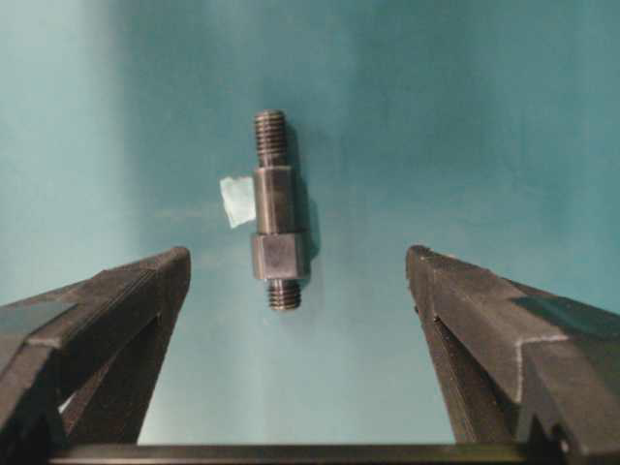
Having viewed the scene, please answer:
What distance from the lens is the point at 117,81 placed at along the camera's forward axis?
206mm

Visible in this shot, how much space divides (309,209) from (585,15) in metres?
0.109

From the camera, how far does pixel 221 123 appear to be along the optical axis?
0.209 meters

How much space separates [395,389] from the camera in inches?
8.96

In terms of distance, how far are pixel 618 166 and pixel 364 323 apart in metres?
0.101

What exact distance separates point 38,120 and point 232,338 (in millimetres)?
99

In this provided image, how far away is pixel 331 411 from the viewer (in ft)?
0.752

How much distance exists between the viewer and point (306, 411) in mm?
229

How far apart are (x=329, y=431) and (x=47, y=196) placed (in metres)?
0.130

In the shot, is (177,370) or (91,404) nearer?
(91,404)

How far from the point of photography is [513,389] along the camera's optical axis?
90 mm

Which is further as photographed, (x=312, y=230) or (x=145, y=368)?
(x=312, y=230)

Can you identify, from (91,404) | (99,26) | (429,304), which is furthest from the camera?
(99,26)

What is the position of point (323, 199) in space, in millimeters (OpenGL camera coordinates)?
(6, 14, -214)

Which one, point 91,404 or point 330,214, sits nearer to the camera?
point 91,404

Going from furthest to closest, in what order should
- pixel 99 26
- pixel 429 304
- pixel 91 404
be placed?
pixel 99 26 → pixel 429 304 → pixel 91 404

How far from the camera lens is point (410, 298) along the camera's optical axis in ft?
0.724

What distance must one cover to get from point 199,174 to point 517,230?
0.362 ft

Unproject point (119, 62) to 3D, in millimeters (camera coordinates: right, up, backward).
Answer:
(-61, 58, -205)

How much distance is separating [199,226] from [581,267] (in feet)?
0.438

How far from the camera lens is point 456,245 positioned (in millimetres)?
217

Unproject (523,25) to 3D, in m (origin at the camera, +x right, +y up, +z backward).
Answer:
(0.070, 0.070, -0.203)

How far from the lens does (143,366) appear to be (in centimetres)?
13.3
